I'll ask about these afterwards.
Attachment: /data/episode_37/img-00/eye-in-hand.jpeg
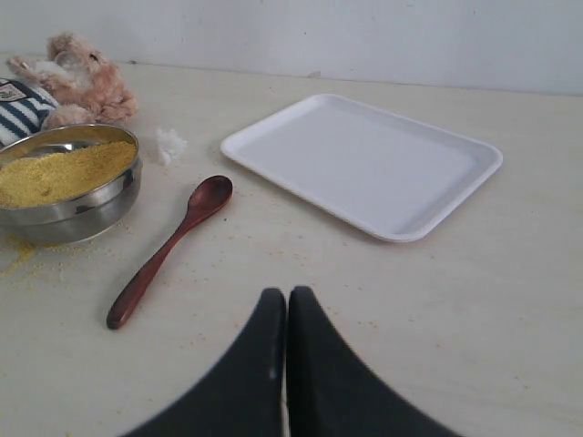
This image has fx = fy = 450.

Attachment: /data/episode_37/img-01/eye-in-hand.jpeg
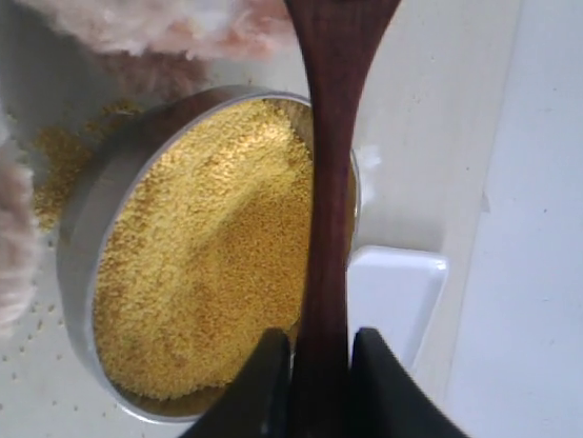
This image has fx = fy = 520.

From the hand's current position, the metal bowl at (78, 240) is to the left.
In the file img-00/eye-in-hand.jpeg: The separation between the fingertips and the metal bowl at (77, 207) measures 290mm.
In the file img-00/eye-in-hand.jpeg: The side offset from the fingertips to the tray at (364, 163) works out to 85mm right.
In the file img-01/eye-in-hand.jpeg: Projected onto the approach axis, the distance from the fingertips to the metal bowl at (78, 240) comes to 52mm.
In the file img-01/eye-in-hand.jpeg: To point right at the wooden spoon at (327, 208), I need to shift 1mm right and 40mm up.
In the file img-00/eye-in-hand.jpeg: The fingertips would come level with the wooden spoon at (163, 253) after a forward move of 235mm.
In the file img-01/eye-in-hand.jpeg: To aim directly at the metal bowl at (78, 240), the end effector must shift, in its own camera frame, up.
